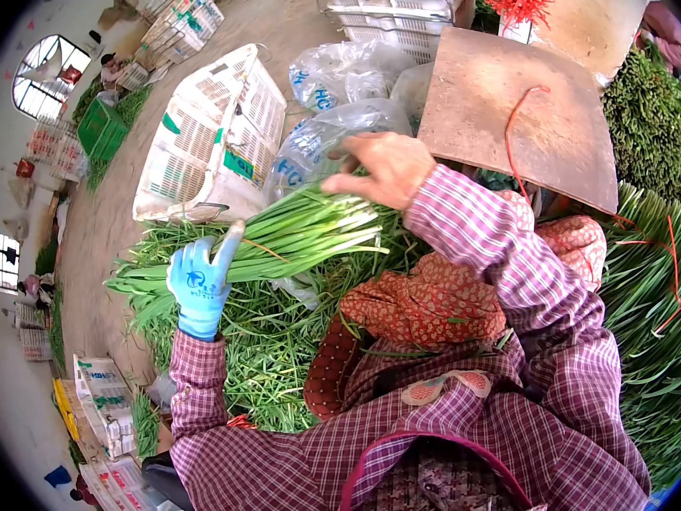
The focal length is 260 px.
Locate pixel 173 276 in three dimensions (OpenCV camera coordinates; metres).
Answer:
(-0.211, 0.027, 0.281)

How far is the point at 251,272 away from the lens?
0.311 meters

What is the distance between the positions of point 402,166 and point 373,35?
850 mm

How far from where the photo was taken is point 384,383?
0.376 m

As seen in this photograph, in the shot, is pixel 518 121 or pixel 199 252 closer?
pixel 199 252

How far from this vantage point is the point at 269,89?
0.823 meters

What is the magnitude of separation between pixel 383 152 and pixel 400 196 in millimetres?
46

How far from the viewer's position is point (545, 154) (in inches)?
13.04

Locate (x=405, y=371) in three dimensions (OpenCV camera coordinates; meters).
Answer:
(0.101, 0.182, 0.372)

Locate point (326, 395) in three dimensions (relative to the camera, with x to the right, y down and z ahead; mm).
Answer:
(-27, 255, 427)

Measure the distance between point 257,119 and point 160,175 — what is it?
0.454m

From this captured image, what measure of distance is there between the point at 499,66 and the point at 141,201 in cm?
116.5

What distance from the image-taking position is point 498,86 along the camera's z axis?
372mm

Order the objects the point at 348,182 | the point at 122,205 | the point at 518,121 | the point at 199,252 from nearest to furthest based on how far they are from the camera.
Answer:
the point at 348,182 → the point at 199,252 → the point at 518,121 → the point at 122,205

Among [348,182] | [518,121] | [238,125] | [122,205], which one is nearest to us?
[348,182]

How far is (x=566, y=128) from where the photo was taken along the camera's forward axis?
31.7 centimetres

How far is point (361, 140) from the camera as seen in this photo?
249 mm

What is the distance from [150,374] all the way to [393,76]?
6.138 feet

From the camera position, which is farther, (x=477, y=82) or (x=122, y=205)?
(x=122, y=205)

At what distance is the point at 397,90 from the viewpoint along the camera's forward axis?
2.120ft

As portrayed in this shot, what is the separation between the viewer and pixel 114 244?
4.783 feet

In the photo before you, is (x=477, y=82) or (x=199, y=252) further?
(x=477, y=82)

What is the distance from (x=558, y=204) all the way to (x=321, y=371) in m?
0.848
